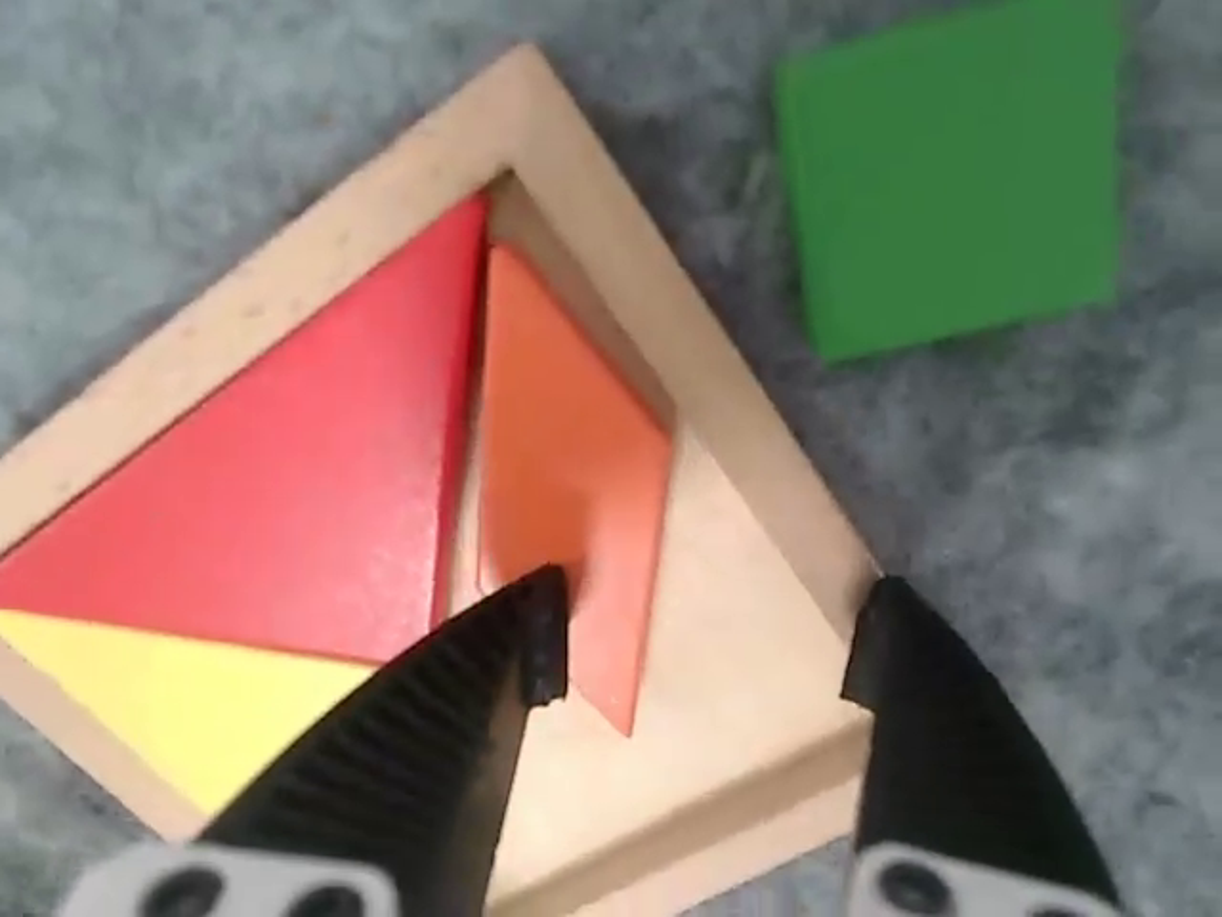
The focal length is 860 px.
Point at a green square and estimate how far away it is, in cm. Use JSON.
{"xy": [948, 172], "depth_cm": 9.8}
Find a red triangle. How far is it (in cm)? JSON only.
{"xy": [289, 495], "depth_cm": 12.1}
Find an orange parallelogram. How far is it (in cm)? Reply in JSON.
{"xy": [573, 461], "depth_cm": 11.8}
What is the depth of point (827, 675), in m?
0.136
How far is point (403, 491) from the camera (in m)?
0.120
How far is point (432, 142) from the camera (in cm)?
10.1
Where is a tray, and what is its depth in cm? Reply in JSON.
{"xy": [648, 232], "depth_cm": 10.4}
